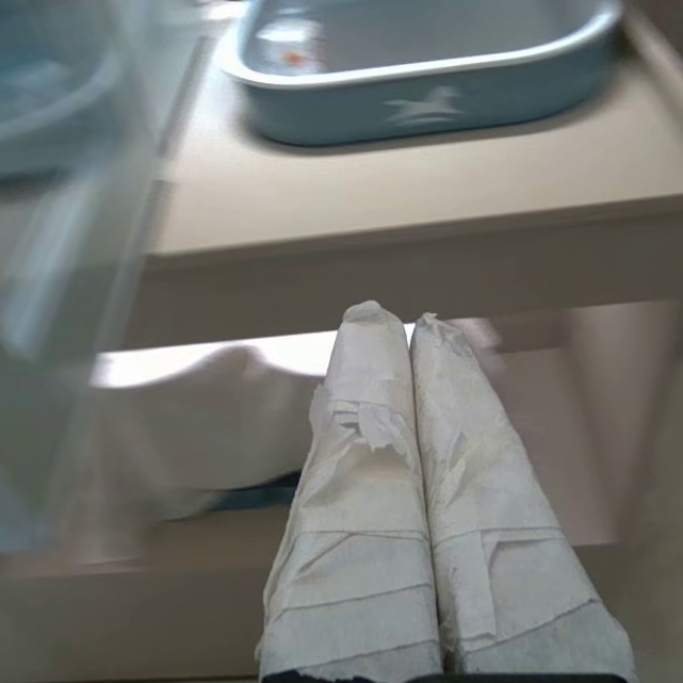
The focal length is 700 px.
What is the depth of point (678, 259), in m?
0.530
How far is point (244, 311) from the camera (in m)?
0.566
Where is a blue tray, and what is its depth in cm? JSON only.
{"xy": [424, 74], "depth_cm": 54.6}
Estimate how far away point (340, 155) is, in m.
0.584
